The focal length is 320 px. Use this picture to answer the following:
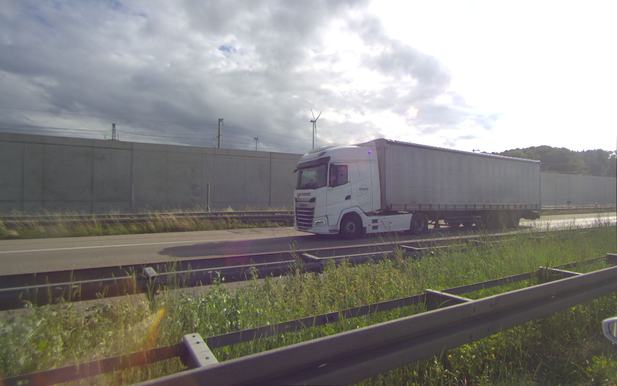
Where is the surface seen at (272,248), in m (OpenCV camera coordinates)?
(-1.19, 1.57, 9.67)

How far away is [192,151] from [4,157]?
1019 cm

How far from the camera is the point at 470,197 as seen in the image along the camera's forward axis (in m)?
16.8

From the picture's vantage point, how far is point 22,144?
18366 mm

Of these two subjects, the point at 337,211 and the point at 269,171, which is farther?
the point at 269,171

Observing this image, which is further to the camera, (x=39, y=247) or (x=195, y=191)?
(x=195, y=191)

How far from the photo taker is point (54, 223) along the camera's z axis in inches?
566

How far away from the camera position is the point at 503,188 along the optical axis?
18299mm

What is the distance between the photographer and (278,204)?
2167 centimetres

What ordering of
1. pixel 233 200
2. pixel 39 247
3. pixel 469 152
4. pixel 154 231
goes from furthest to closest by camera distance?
pixel 233 200
pixel 469 152
pixel 154 231
pixel 39 247

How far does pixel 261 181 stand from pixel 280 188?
5.90 ft

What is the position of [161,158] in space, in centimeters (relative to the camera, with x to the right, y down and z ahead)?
(-1041, -250, 2211)

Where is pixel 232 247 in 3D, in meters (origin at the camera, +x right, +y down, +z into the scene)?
(-2.40, 1.55, 9.73)

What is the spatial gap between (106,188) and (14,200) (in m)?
4.54

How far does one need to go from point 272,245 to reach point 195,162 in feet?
50.2

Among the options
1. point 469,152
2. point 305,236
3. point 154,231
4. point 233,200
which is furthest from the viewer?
point 233,200

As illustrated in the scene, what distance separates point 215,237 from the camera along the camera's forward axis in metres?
12.6

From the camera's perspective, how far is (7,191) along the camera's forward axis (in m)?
18.0

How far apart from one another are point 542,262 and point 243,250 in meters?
7.17

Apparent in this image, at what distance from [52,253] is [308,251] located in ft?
22.8

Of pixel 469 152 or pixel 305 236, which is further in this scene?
pixel 469 152

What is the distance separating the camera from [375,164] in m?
13.4

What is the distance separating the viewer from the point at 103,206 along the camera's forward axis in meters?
20.4
